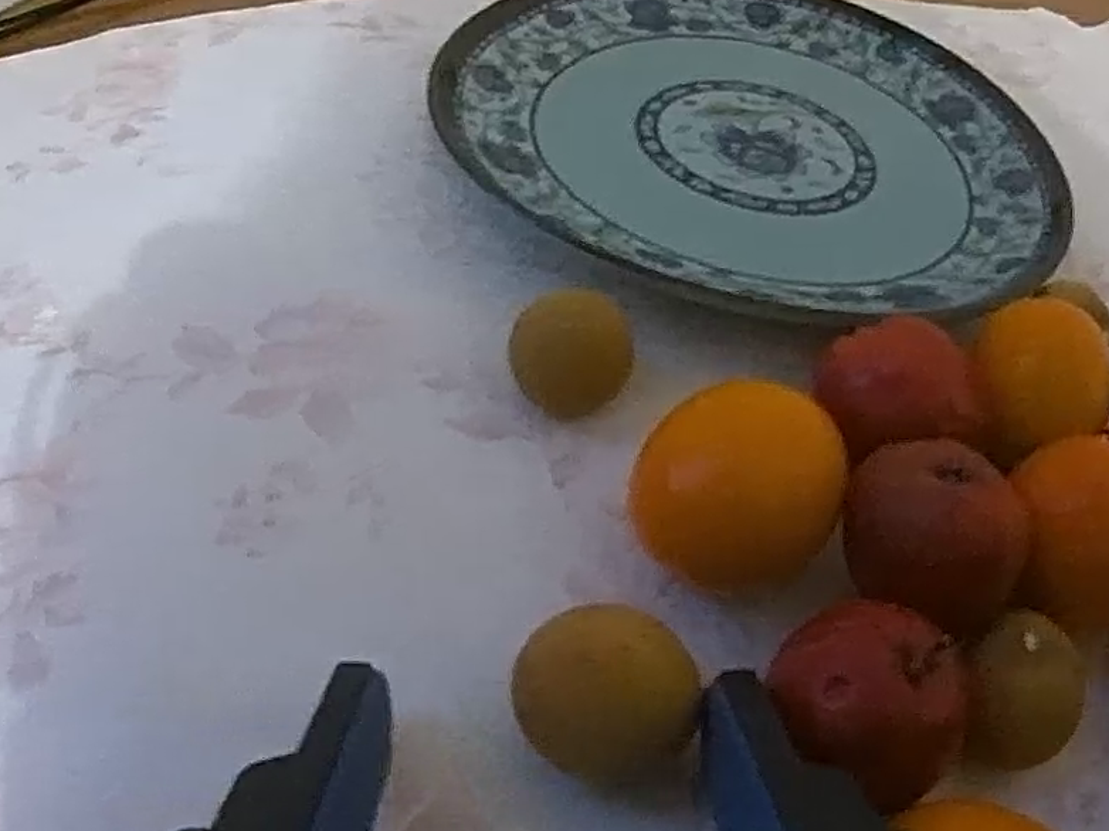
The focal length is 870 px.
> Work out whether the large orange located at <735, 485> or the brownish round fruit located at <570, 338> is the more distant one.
The brownish round fruit
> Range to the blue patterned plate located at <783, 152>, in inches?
~8.7 in
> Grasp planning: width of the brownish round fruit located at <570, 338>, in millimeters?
~23 mm
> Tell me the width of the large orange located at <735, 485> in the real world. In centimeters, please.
~3.2 cm
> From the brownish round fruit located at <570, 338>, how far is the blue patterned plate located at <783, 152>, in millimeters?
~109 mm
